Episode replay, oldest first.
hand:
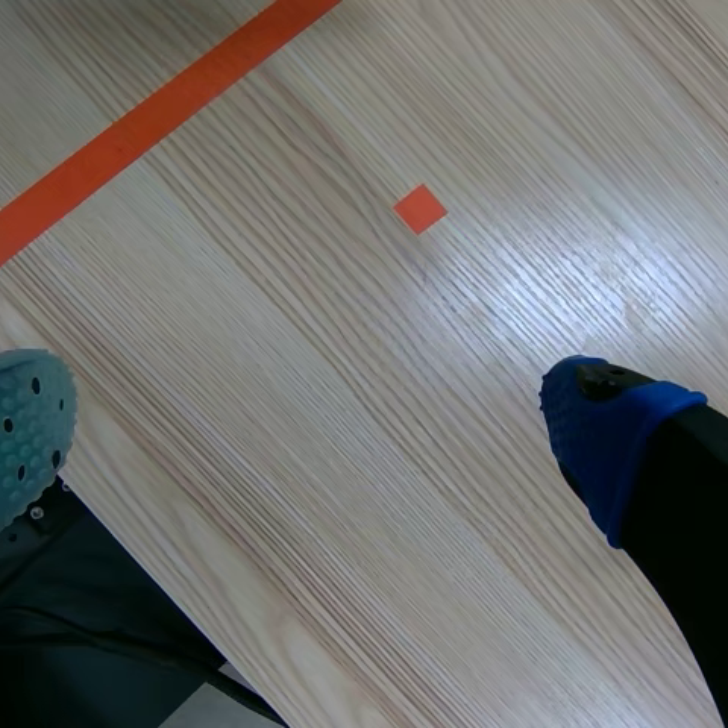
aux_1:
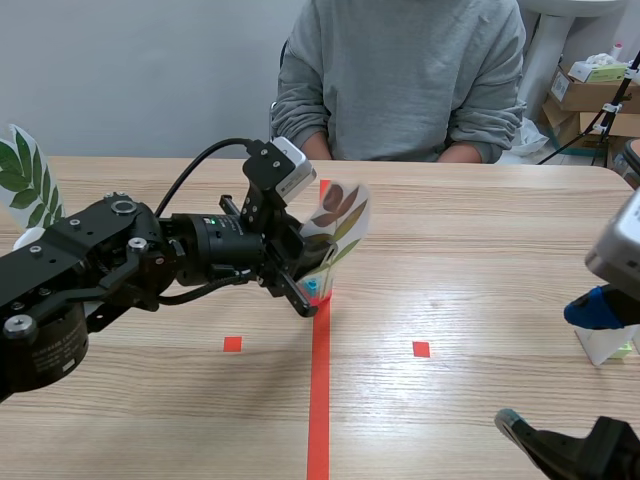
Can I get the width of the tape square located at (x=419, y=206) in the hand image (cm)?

About 2.1 cm.

